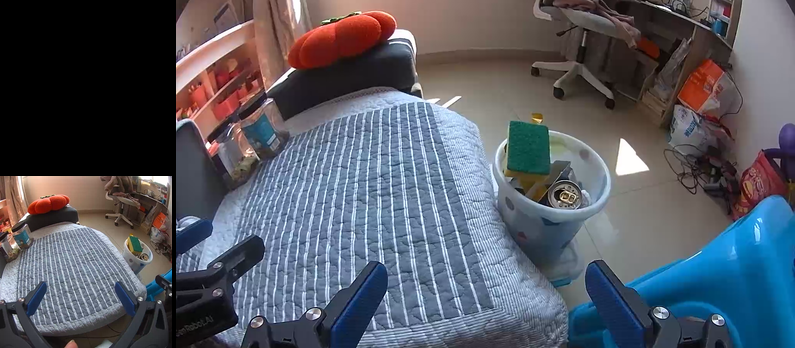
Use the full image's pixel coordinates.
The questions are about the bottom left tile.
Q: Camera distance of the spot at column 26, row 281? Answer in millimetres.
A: 271 millimetres
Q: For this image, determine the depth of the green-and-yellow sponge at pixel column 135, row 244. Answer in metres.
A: 0.329 metres
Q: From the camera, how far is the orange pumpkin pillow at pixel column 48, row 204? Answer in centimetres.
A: 41.3 centimetres
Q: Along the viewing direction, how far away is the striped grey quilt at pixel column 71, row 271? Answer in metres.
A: 0.321 metres
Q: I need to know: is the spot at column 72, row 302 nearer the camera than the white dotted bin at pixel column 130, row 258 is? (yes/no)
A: yes
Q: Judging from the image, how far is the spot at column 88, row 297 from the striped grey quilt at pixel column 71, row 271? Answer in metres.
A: 0.126 metres
